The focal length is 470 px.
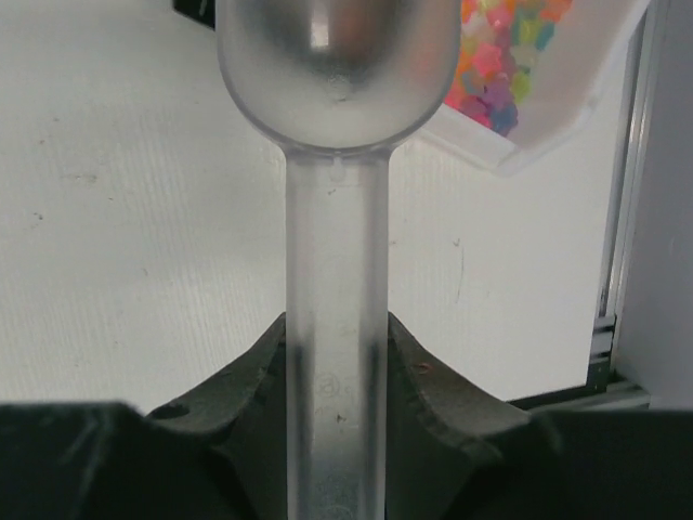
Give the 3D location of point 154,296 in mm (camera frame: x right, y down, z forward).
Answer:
(-137, 26, 330)

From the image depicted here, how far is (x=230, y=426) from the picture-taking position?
6.0cm

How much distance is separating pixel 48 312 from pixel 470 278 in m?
0.316

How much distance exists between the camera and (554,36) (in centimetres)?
31.7

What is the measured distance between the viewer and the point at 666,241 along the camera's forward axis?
1.439 ft

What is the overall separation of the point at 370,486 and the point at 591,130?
0.359 meters

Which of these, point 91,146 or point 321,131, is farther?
point 91,146

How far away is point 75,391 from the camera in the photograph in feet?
1.101

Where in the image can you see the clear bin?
(575, 98)

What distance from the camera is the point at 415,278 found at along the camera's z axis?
0.375 meters

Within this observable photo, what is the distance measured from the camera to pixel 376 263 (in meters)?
0.115

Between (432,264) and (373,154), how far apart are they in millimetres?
275

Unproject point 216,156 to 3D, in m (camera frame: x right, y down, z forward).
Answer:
(-0.088, -0.069, 0.314)

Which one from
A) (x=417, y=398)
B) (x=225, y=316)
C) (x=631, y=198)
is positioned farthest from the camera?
(x=631, y=198)

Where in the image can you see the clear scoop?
[337,217]

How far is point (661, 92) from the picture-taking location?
41.4 centimetres

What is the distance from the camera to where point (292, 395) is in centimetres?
11.6

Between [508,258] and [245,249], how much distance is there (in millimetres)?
215

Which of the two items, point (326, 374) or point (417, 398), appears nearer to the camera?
point (417, 398)
